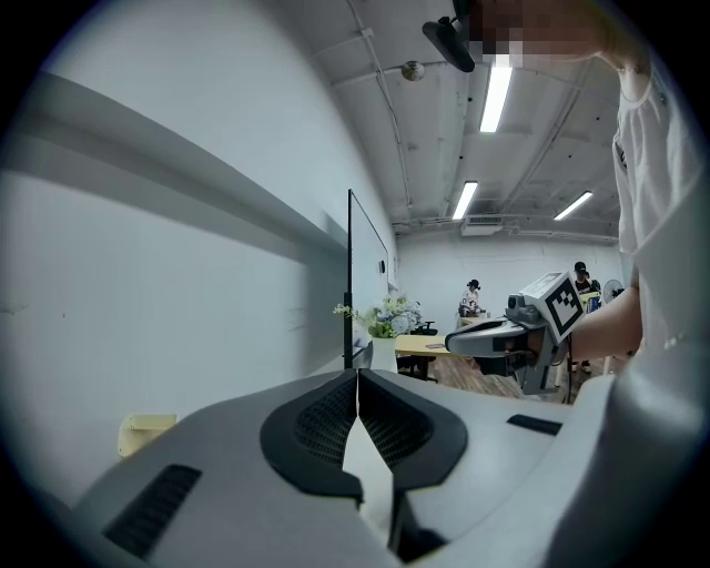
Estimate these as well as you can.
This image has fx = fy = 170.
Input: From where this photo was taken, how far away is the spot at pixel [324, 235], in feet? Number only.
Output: 3.0
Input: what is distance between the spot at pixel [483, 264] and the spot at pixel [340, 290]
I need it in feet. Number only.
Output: 14.5
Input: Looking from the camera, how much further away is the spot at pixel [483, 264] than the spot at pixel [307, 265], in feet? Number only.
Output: 9.5
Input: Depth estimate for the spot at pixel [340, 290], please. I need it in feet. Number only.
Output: 4.5
